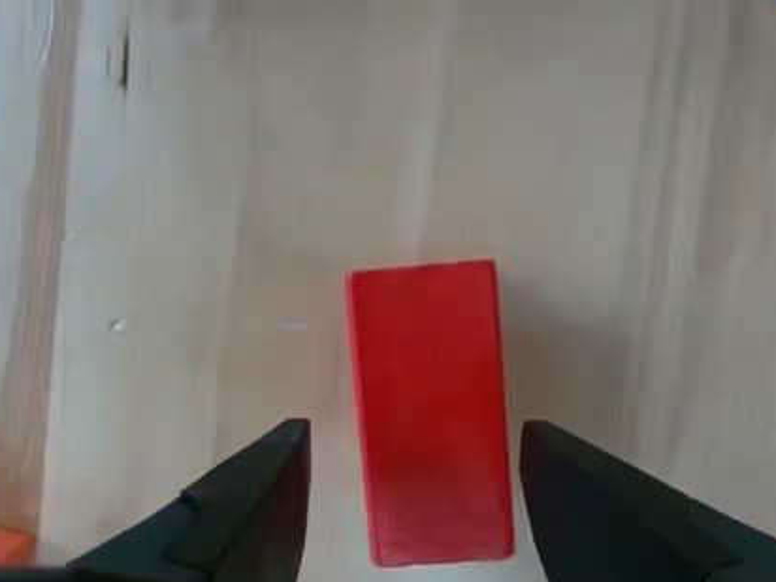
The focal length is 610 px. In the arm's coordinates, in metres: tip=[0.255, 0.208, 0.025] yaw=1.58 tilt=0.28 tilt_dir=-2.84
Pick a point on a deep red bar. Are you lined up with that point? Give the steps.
Deep red bar: at (424, 411)
Where the gripper would land: (428, 439)
Offset right in the image ≈ -0.001 m
Offset up in the image ≈ 0.006 m
Image right, in the arm's axes = (cos(yaw), sin(yaw)) = (cos(1.58), sin(1.58)) = (-0.009, 1.000)
Image up, in the arm's axes = (-sin(yaw), cos(yaw)) = (-1.000, -0.009)
Move = offset right × image right + offset up × image up = -0.001 × (-0.009, 1.000) + 0.006 × (-1.000, -0.009) = (-0.006, -0.001) m
Target = tip + move = (0.255, 0.208) + (-0.006, -0.001) = (0.249, 0.207) m
Length of the move = √((-0.006)² + (-0.001)²) = 0.006 m
Lined up (within 0.02 m)? 0.006 < 0.02, so yes
